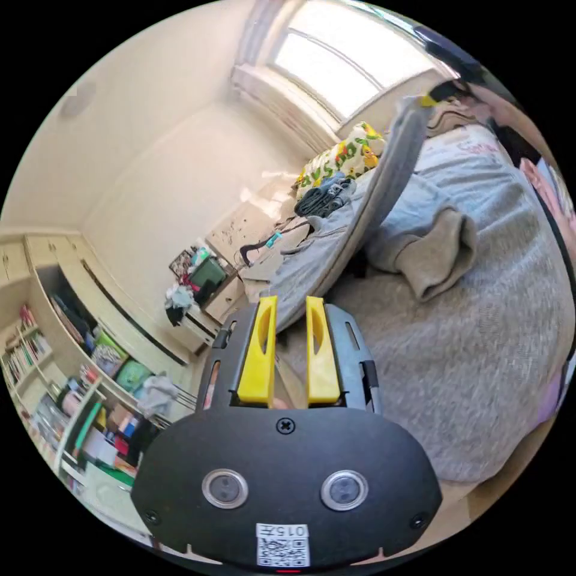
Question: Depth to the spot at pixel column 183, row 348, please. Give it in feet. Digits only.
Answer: 7.9

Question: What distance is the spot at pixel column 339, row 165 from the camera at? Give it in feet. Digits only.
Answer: 4.4

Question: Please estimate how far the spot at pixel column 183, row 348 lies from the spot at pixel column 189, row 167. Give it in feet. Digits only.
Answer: 9.9

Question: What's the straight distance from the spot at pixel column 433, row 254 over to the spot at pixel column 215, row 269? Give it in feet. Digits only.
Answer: 7.4

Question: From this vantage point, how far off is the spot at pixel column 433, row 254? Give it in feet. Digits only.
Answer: 0.5

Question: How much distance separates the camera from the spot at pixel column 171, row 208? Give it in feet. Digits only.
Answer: 6.7

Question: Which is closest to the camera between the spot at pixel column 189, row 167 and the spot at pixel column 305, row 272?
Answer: spot at pixel column 305, row 272

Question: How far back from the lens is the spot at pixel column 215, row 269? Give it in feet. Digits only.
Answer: 6.8

